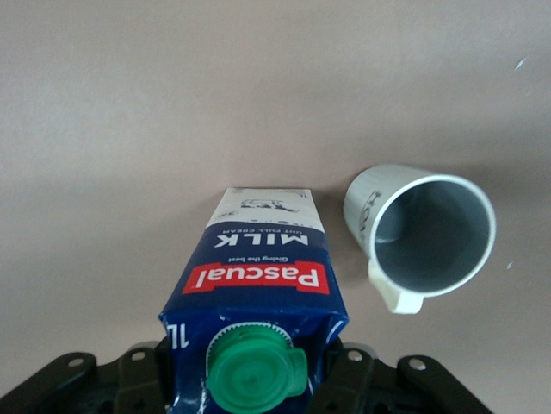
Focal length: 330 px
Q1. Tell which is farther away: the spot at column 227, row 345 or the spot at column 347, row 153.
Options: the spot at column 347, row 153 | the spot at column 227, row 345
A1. the spot at column 347, row 153

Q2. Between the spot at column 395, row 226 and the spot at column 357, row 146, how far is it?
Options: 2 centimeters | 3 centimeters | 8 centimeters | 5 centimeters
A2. 8 centimeters

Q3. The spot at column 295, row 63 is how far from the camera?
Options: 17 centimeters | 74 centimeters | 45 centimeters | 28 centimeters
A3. 28 centimeters

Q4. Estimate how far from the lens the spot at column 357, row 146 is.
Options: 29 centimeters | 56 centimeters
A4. 29 centimeters

